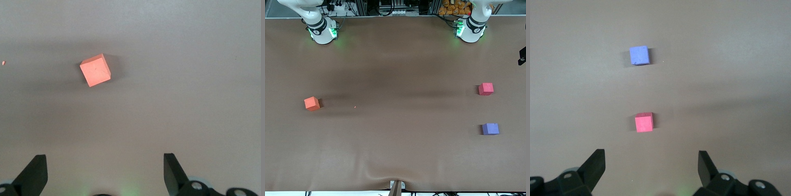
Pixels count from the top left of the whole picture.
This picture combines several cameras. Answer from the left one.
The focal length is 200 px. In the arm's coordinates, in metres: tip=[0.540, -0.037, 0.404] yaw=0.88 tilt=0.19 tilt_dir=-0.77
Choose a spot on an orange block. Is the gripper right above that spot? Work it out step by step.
Orange block: at (96, 70)
Spot straight below the gripper: (115, 61)
Gap right in the image ≈ -0.048 m
Gap up in the image ≈ -0.011 m
Image right, in the arm's axes = (cos(yaw), sin(yaw)) = (cos(0.88), sin(0.88)) = (0.637, 0.771)
Image up, in the arm's axes = (-sin(yaw), cos(yaw)) = (-0.771, 0.637)
Move = gap right × image right + gap up × image up = -0.048 × (0.637, 0.771) + (-0.011) × (-0.771, 0.637) = (-0.022, -0.044) m
Target = tip + move = (0.540, -0.037) + (-0.022, -0.044) = (0.518, -0.081) m
Distance to move = √((-0.022)² + (-0.044)²) = 0.049 m
Lined up (within 0.02 m)? 0.049 ≥ 0.02, so no
